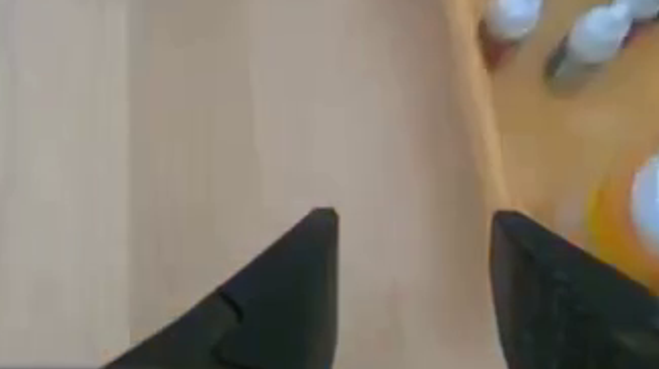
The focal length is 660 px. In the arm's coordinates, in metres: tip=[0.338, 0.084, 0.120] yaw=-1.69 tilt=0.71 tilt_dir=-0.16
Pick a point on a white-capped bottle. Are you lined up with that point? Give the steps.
White-capped bottle: at (589, 47)
Going straight down, the gripper lands at: (378, 324)
Gap right in the image: about 0.073 m
Gap up in the image: about 0.092 m
Image right, in the arm's axes = (cos(yaw), sin(yaw)) = (cos(-1.69), sin(-1.69)) = (-0.119, -0.993)
Image up, in the arm's axes = (-sin(yaw), cos(yaw)) = (0.993, -0.119)
Move = gap right * image right + gap up * image up = 0.073 * (-0.119, -0.993) + 0.092 * (0.993, -0.119) = (0.083, -0.083) m
Target = tip + move = (0.338, 0.084) + (0.083, -0.083) = (0.421, 0.001) m
Length of the move = sqrt(0.083^2 + (-0.083)^2) = 0.117 m
Lined up (within 0.02 m)? 0.117 >= 0.02, so no
